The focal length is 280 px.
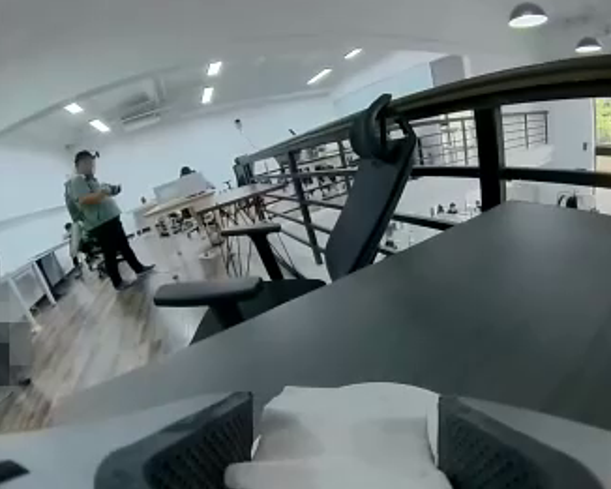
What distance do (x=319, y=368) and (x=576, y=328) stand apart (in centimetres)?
22.4

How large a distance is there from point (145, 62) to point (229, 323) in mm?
3364

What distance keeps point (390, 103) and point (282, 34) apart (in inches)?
132.70

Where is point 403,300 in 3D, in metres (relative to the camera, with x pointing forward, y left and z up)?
(0.277, -0.101, -0.058)

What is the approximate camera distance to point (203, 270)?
3058 millimetres

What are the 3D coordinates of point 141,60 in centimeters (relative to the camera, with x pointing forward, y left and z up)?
(264.3, 179.7, 196.8)

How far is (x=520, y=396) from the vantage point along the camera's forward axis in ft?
0.46

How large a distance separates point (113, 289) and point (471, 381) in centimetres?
401.9

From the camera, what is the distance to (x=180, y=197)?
346.1 cm

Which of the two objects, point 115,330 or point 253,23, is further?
point 253,23

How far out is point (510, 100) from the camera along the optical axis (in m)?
0.44

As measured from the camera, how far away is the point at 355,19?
3.34m

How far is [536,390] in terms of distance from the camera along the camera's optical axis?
0.14 metres

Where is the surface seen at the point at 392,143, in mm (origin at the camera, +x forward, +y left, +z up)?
(658, -208, 252)

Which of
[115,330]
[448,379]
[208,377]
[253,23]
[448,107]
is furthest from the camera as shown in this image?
[253,23]

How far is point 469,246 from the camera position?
1.129ft

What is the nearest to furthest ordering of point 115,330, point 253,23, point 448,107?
point 448,107 < point 115,330 < point 253,23

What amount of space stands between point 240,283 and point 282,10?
388.3cm

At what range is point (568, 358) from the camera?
14.7 centimetres

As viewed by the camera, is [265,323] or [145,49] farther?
[145,49]

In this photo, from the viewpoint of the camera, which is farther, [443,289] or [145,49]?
[145,49]

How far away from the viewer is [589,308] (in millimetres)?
178

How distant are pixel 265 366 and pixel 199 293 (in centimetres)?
35.2
